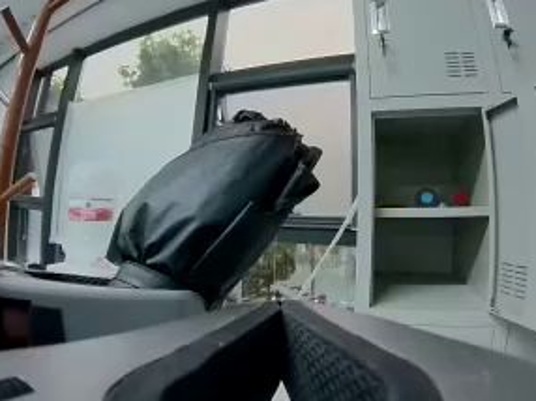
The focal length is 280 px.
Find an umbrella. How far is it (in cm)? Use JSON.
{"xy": [212, 203], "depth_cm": 14.6}
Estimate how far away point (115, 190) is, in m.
1.170
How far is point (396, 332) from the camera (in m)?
0.078
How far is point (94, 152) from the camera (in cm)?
201.6
